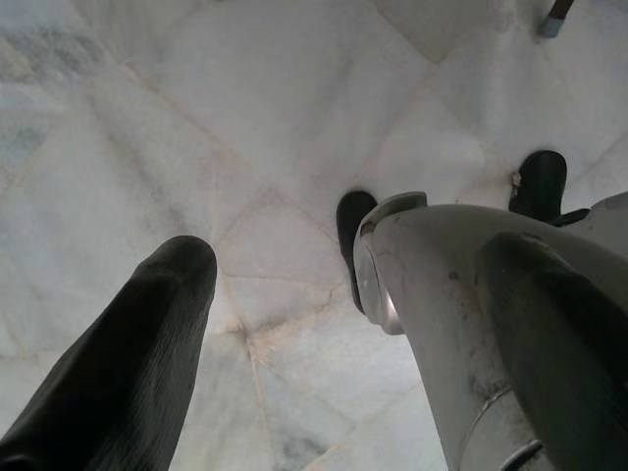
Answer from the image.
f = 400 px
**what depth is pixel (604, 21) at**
Along the camera's viewing axis, pixel (604, 21) is 53.6 centimeters out.

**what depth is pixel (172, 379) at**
Along the camera's viewing axis, pixel (172, 379) is 7.0 centimeters out.

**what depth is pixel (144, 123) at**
Along the camera's viewing axis, pixel (144, 123) is 56.0 centimeters out.

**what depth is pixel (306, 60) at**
Along the camera's viewing axis, pixel (306, 60) is 54.6 centimeters out.

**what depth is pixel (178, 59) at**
Along the camera's viewing axis, pixel (178, 59) is 54.3 centimeters out.

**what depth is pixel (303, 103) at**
Along the camera's viewing axis, pixel (303, 103) is 55.6 centimeters out.

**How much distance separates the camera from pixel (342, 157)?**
Pixel (342, 157) sits 56.6 centimeters from the camera.

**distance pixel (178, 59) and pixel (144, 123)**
A straight line from pixel (178, 59) to pixel (144, 123) would be 10.0 centimeters long.

